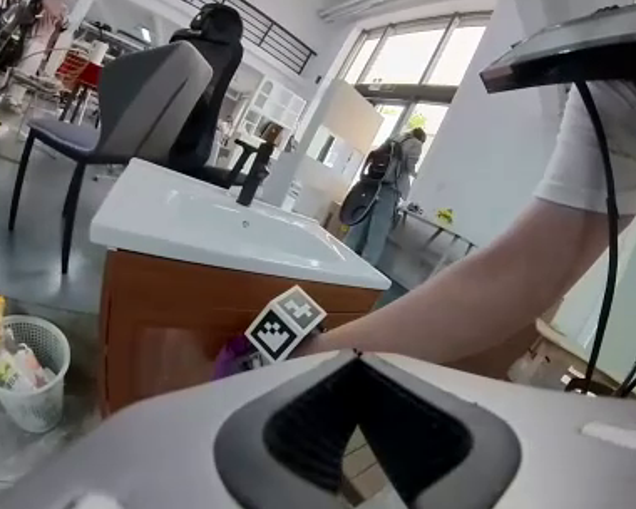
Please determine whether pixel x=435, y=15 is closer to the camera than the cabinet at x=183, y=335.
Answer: No.
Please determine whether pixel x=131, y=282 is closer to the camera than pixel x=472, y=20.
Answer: Yes.
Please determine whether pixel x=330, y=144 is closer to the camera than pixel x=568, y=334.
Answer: No.
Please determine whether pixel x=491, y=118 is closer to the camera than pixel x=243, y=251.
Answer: No.
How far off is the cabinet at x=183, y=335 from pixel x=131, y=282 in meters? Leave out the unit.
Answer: 0.13
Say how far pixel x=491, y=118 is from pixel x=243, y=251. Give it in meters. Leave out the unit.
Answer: 3.17
